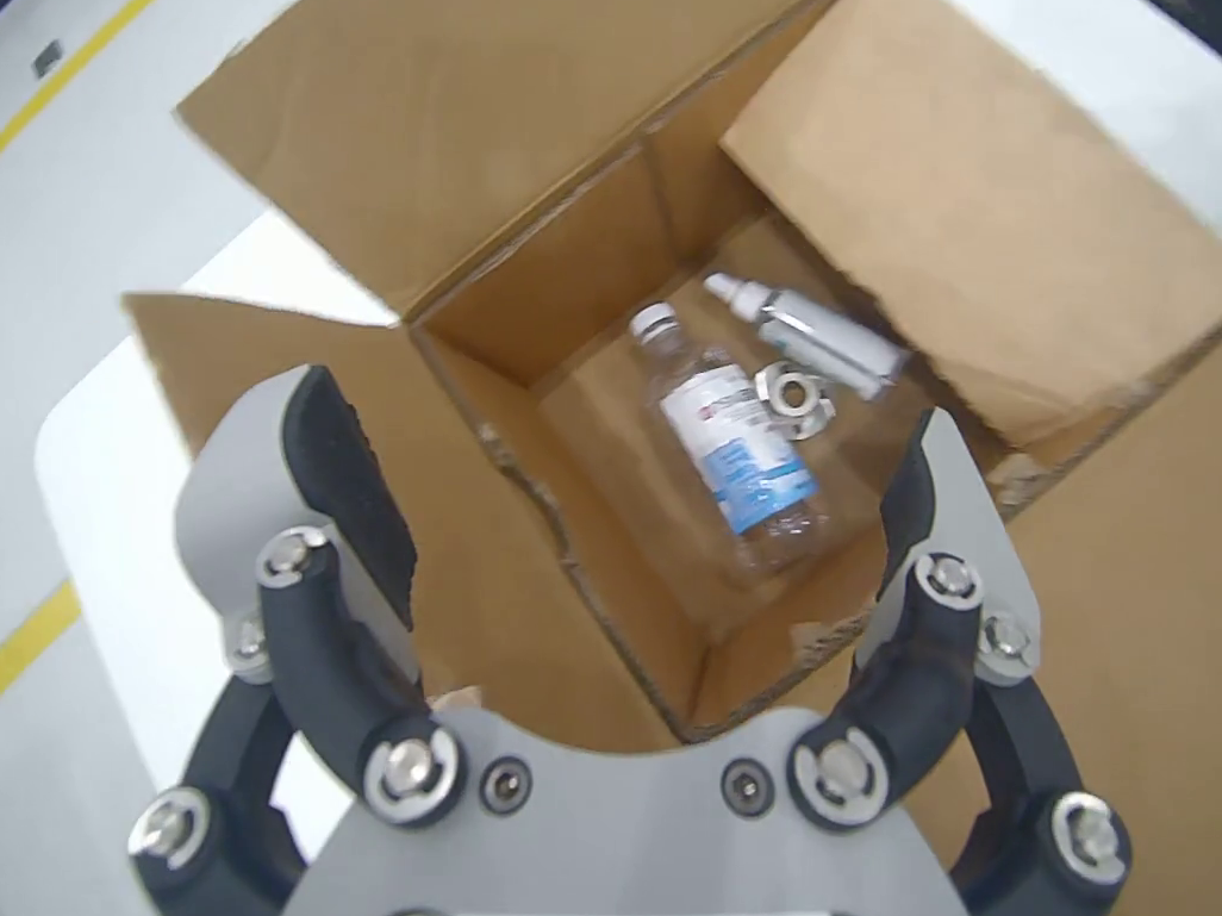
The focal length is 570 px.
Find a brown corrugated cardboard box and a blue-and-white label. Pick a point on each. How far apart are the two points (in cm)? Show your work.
Brown corrugated cardboard box: at (496, 111), depth ≈ 24.7 cm
Blue-and-white label: at (755, 473), depth ≈ 32.6 cm
Offset across the image ≈ 21.4 cm
Depth offset = 32.6 − 24.7 = 7.9 cm
Straight-line distance = √(offset across the image² + depth offset²) = √(21.4² + 7.9²) = 22.8 cm
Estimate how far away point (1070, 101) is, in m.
0.24
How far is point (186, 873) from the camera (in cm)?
6.0
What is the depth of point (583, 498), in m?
0.35
